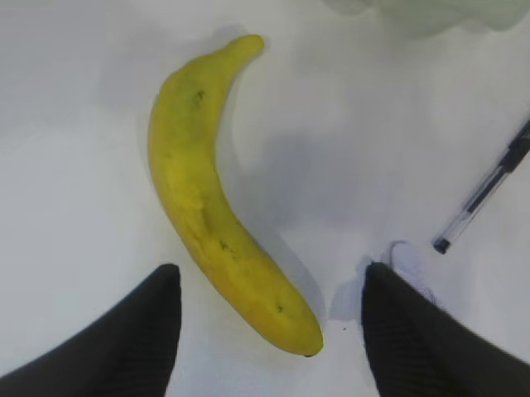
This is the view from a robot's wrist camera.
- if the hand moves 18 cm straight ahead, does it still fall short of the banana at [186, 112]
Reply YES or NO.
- NO
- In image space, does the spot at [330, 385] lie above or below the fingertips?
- In the image, the spot at [330, 385] is below the fingertips.
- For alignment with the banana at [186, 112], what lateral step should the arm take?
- The sideways correction needed to align the end effector with the banana at [186, 112] is 4.4 cm left.
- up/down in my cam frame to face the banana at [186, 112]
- In the gripper's camera frame, the direction toward the banana at [186, 112] is up.
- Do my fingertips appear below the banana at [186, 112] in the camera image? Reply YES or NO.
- YES.
